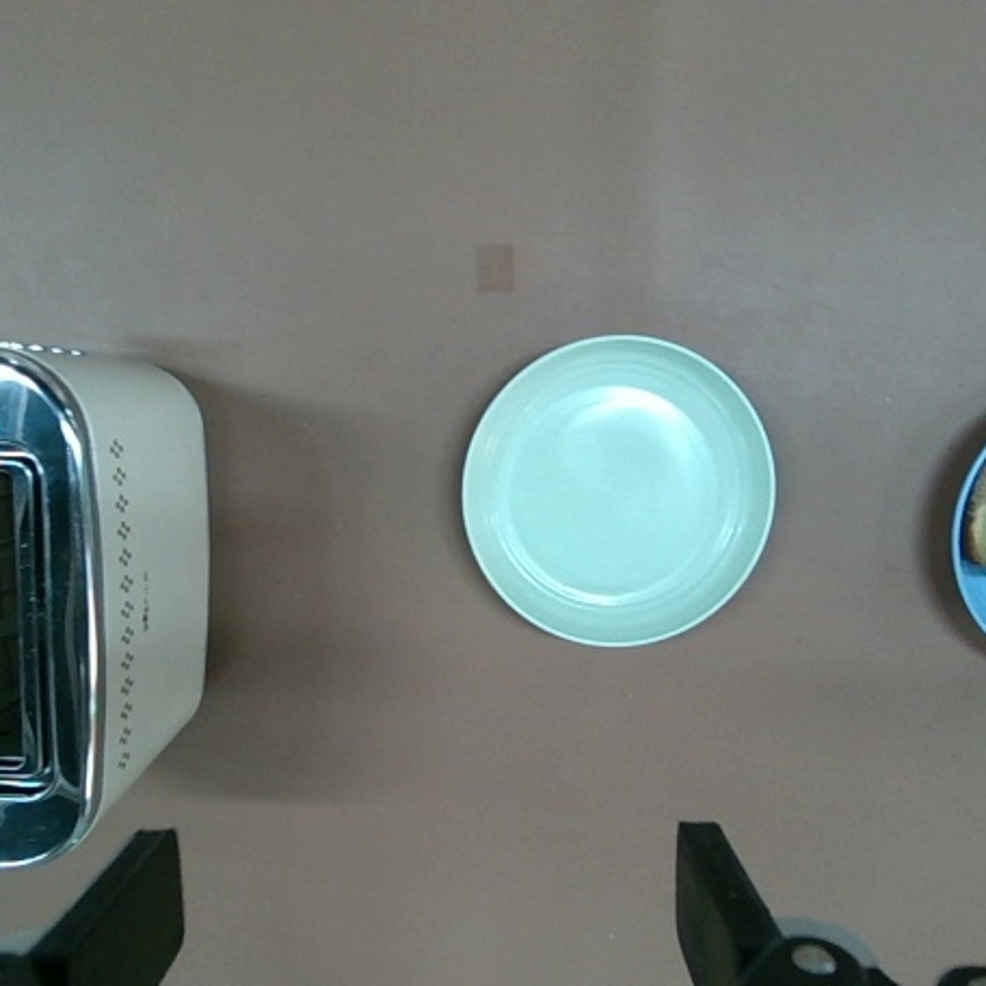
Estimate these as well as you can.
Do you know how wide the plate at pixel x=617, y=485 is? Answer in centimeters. 20.0 centimeters.
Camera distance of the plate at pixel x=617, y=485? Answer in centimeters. 54.7 centimeters.
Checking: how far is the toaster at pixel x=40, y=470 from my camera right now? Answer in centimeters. 36.6 centimeters.
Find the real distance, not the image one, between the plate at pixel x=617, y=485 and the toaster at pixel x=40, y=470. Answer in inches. 13.2 inches.
